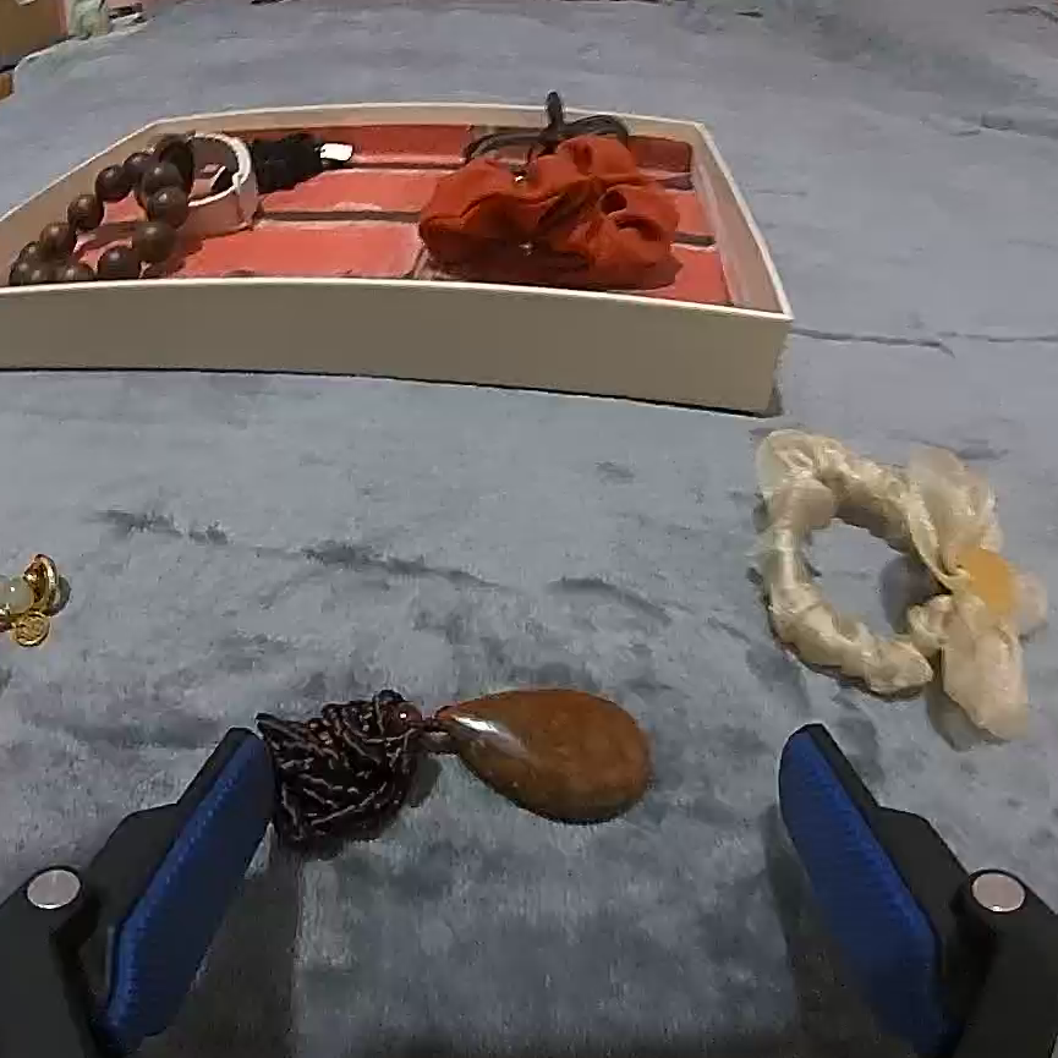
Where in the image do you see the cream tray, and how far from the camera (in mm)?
column 336, row 335, 217 mm
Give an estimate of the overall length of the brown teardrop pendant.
37 mm
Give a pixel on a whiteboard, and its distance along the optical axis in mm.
Can't see any whiteboard
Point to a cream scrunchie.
column 899, row 582
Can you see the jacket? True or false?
False
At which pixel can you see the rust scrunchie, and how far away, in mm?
column 555, row 221, 254 mm
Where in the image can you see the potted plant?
Potted plant not visible
